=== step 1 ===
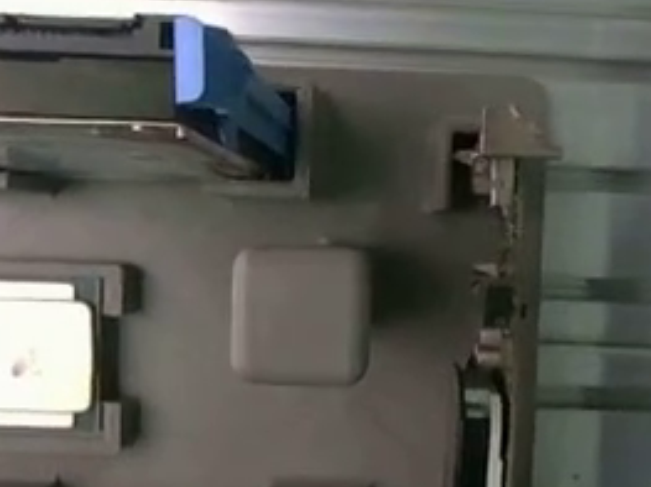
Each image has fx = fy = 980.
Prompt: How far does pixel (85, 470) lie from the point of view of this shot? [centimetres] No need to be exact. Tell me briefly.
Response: I'd estimate 36 cm.

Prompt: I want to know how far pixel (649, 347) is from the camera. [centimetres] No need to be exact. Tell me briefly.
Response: Roughly 34 cm.

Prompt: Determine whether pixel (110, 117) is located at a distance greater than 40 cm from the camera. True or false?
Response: false

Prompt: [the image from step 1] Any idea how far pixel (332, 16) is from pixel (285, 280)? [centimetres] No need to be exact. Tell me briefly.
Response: Roughly 17 cm in a straight line.

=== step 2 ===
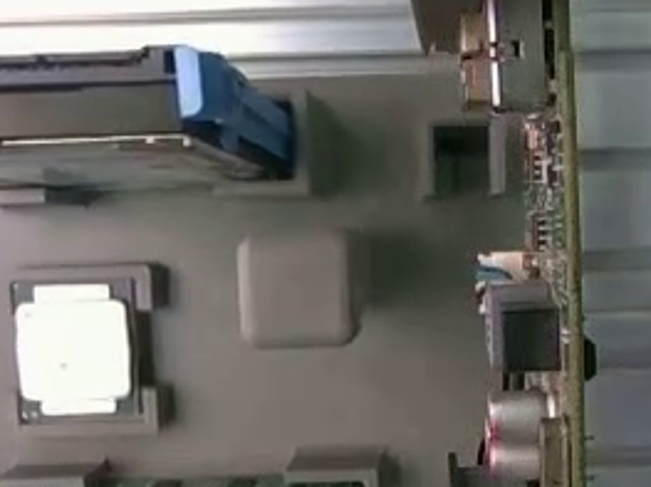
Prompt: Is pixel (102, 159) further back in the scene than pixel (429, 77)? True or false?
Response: false

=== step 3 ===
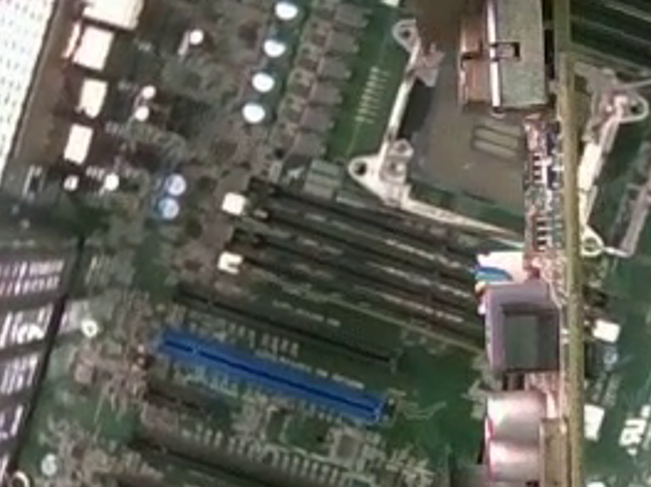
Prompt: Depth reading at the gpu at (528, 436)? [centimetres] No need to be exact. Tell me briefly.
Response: It's roughly 13 cm from the lens.

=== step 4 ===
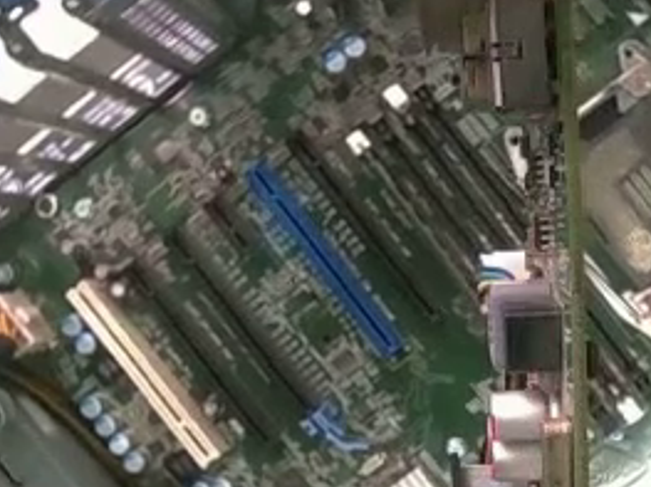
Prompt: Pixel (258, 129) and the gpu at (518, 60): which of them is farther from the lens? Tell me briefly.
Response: That's pixel (258, 129).

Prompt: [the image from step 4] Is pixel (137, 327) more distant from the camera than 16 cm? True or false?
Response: true

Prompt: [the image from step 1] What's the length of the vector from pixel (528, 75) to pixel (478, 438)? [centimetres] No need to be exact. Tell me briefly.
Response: That's roughly 14 cm.

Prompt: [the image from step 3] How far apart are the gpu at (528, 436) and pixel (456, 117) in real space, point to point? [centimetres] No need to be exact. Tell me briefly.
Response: It comes to 26 cm.

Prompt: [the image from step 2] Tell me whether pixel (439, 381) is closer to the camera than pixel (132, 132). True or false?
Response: false

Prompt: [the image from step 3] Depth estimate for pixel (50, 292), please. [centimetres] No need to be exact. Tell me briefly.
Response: 39 cm from the camera.

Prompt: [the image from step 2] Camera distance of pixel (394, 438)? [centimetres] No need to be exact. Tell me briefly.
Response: Close to 39 cm.

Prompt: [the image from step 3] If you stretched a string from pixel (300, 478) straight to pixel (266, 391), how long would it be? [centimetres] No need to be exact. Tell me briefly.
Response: My estimate is 4 cm.

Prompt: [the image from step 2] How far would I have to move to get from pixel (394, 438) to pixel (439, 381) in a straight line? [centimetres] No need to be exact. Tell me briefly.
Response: Estimated: 3 cm.

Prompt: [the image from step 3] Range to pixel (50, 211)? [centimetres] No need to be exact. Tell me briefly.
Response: The camera is 39 cm from pixel (50, 211).

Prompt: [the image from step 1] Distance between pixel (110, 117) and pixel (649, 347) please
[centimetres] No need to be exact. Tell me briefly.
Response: Just about 22 cm.

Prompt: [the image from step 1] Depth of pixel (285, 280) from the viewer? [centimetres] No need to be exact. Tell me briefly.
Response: Roughly 21 cm from the viewpoint.

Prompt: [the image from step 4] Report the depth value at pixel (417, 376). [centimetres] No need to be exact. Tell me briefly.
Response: Maybe 38 cm.

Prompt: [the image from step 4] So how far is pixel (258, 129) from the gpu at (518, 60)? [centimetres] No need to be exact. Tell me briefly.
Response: Around 28 cm.

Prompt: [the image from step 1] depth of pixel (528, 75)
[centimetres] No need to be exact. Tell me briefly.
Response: Somewhere near 35 cm.

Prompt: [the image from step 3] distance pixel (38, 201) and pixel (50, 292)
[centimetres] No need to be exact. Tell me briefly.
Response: Roughly 3 cm.

